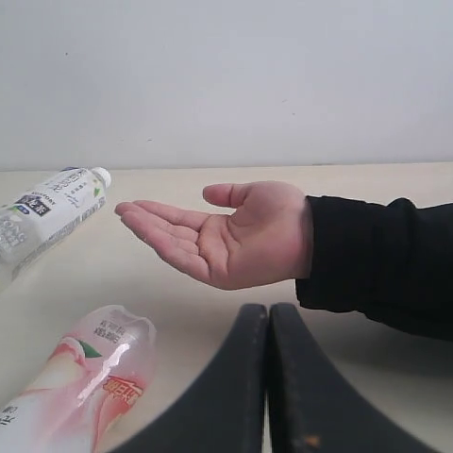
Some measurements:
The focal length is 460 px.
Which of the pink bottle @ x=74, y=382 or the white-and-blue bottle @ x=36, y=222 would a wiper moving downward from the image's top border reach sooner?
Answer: the white-and-blue bottle
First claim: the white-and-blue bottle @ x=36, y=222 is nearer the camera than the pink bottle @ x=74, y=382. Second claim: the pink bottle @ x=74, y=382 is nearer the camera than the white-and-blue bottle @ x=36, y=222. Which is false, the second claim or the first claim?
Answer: the first claim
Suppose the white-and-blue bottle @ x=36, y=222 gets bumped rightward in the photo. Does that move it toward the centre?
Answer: yes
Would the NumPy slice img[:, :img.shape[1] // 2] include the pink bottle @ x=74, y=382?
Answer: yes
